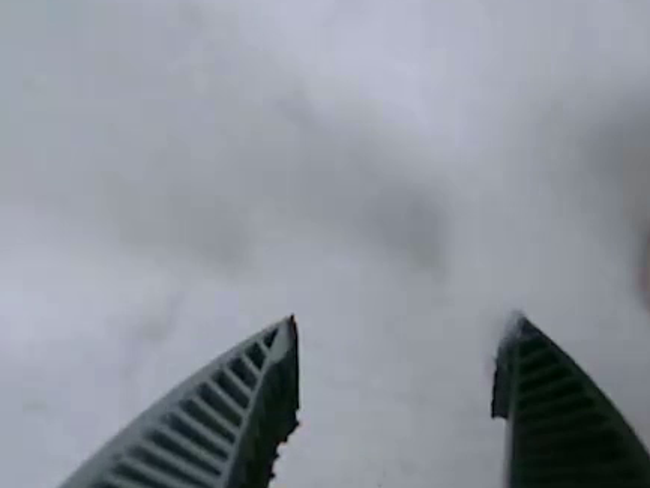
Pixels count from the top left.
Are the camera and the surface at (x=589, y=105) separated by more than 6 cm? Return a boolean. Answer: True
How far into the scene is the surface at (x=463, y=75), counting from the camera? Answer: Approximately 13.7 cm
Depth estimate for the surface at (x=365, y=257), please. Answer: Approximately 14.5 cm
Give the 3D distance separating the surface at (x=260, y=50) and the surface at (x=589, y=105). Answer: Approximately 6.8 cm
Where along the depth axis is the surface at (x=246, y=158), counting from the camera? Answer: Approximately 13.9 cm
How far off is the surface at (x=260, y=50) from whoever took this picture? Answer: Approximately 13.4 cm
